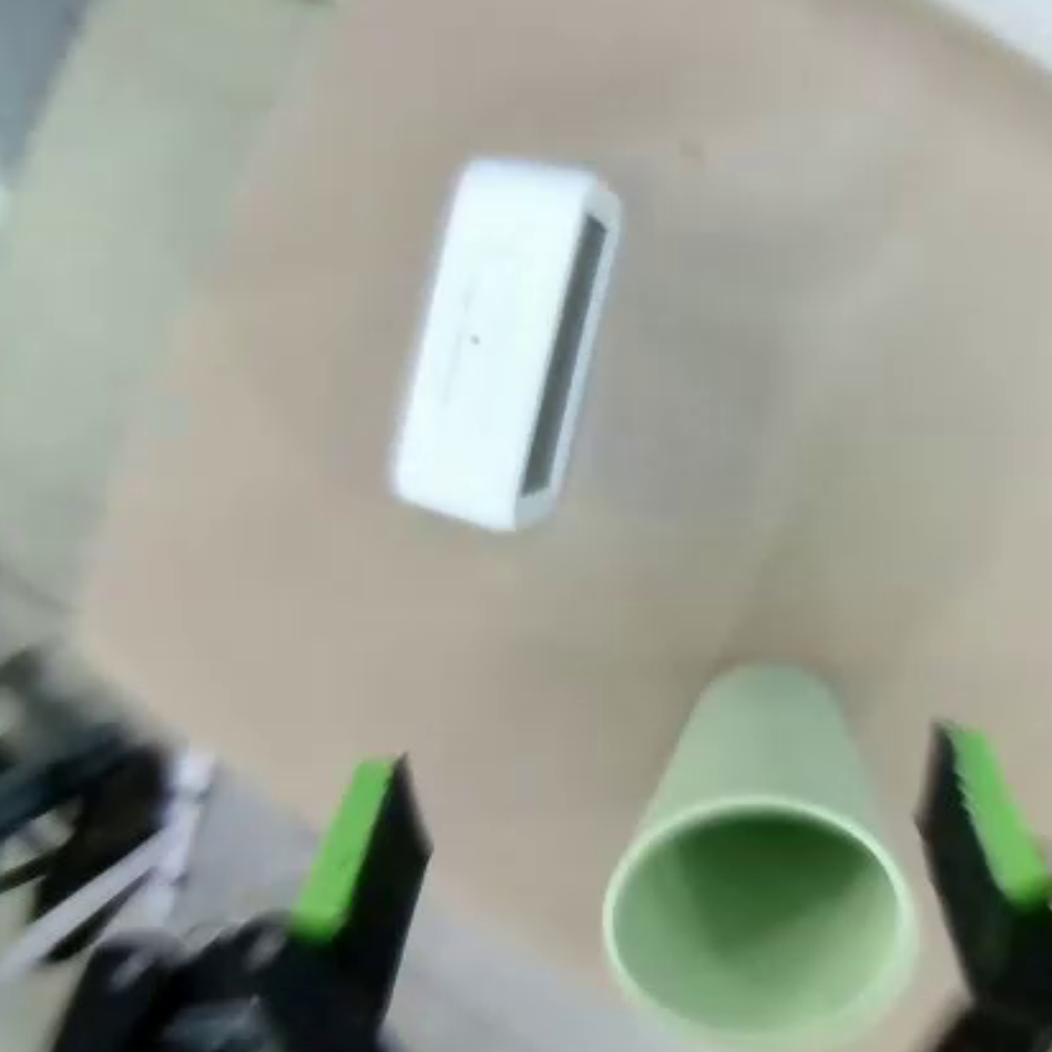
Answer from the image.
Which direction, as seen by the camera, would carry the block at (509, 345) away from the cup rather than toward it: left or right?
left
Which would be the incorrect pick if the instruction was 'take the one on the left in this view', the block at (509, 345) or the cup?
the cup
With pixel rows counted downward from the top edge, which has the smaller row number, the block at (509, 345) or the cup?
the block
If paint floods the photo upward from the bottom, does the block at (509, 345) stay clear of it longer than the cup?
yes
